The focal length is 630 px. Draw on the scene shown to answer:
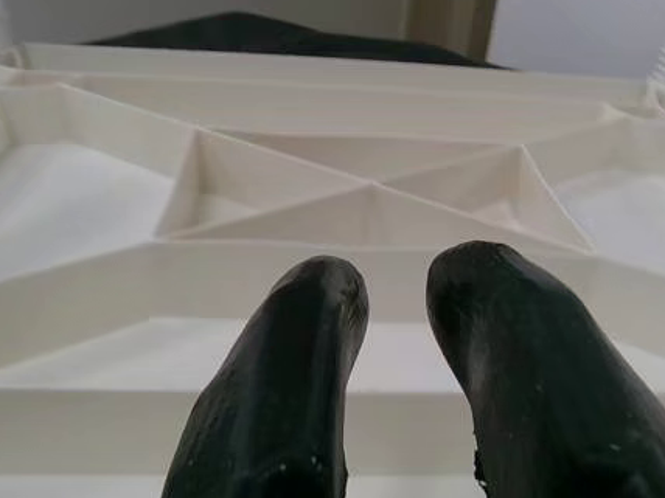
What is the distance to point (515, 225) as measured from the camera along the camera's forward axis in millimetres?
268

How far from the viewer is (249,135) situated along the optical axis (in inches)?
10.35

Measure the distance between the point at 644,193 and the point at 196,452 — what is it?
0.969 feet

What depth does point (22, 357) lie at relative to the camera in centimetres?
18.2

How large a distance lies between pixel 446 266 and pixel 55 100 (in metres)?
0.255

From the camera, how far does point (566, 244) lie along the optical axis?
8.67 inches

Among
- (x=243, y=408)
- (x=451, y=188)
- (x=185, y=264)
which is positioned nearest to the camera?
(x=243, y=408)

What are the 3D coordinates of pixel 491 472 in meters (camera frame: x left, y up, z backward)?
(-0.019, -0.027, -0.077)

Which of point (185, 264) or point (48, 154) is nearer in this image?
point (185, 264)

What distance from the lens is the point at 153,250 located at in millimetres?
187

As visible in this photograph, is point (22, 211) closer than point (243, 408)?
No

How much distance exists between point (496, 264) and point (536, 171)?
7.73 inches

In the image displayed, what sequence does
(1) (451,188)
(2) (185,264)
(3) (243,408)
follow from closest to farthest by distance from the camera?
1. (3) (243,408)
2. (2) (185,264)
3. (1) (451,188)

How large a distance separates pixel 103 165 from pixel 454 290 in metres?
0.232

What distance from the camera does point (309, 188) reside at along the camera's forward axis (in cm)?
23.5

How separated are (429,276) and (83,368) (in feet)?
0.383

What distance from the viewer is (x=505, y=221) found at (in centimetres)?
27.1

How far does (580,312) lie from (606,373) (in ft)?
0.036

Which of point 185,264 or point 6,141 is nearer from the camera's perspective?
point 185,264

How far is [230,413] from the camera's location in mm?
66

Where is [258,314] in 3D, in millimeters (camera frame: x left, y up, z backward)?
(10, -8, -83)

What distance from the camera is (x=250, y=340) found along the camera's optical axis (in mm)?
76

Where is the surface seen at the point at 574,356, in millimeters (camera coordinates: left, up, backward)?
(-25, -11, -67)
